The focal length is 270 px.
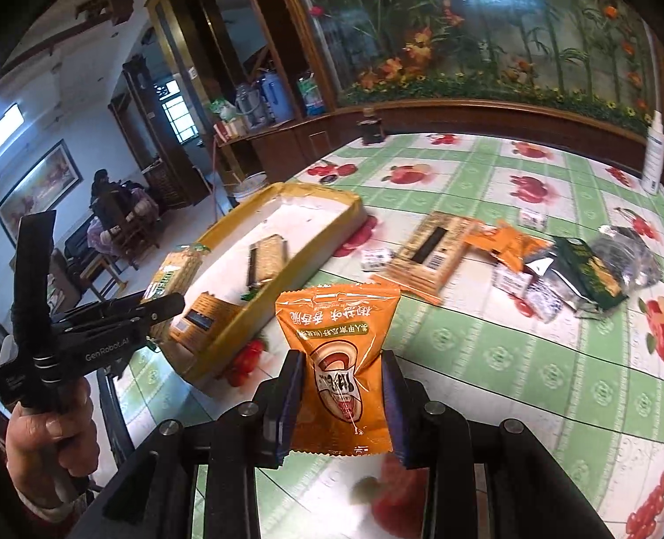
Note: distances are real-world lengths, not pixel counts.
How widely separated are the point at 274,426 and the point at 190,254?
201 millimetres

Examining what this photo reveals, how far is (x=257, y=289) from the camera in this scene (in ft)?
0.949

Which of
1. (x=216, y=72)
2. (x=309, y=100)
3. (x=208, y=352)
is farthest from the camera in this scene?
(x=216, y=72)

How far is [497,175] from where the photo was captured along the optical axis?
36.1 cm

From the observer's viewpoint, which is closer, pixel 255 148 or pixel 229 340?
pixel 229 340

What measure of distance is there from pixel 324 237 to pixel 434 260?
12.0 cm

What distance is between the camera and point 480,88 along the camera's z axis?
88.0cm

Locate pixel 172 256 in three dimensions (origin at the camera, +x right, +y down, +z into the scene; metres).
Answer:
(-0.156, -0.015, 0.232)

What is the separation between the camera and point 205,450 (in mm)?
62

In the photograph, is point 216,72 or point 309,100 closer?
point 309,100

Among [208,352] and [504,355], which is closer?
[504,355]

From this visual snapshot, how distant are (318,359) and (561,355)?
0.617 feet

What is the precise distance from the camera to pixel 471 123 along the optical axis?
97.0 centimetres

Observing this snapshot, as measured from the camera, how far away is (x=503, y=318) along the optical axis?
0.627 ft

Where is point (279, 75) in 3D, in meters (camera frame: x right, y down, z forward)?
(-0.322, -1.185, 1.317)

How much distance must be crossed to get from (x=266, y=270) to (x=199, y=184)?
3848mm

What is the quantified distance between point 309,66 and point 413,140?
1.208 meters

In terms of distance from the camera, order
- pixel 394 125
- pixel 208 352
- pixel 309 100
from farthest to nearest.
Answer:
pixel 309 100, pixel 394 125, pixel 208 352

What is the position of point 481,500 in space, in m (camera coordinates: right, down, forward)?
(0.087, 0.133, 0.096)

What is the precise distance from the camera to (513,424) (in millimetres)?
61

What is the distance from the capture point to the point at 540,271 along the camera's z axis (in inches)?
7.16

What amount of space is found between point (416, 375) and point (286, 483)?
0.125 meters

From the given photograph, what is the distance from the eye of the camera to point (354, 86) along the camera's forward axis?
124.2 cm
